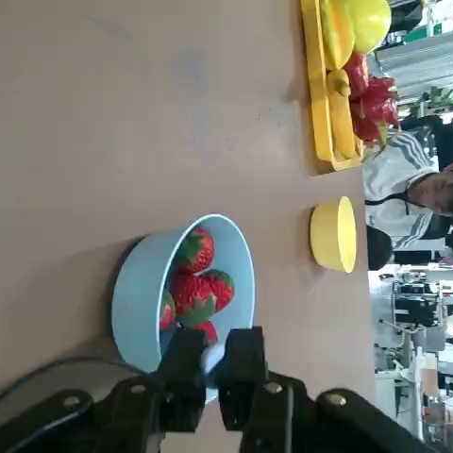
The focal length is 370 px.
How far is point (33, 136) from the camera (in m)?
0.18
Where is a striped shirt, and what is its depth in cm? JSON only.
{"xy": [391, 172], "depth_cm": 131.7}
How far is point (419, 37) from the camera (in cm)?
555.7
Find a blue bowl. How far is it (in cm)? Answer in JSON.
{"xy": [142, 276], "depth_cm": 20.0}
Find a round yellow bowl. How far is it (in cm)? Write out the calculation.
Location: (331, 221)
Opposite edges: (333, 202), (333, 269)
Apparent size = 269 - 202 = 67 px
Physical size: about 10.0 cm
Distance from the camera = focal length * physical size / apparent size = 370 * 10.0 / 67 = 55.2 cm
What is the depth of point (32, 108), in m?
0.18
